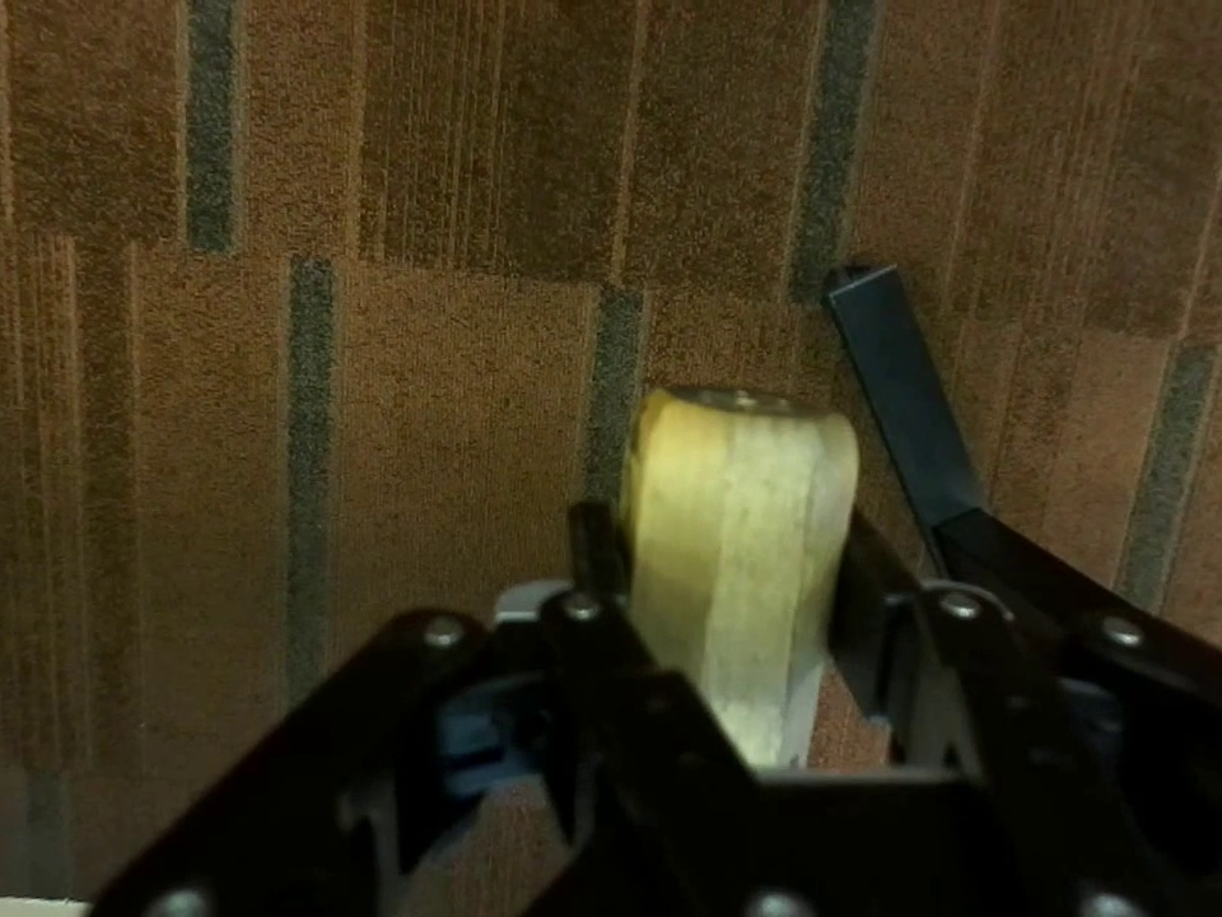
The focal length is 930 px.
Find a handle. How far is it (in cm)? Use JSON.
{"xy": [744, 497], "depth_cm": 13.9}
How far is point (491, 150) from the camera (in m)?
0.968
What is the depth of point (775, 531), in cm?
14.0
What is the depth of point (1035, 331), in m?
1.012
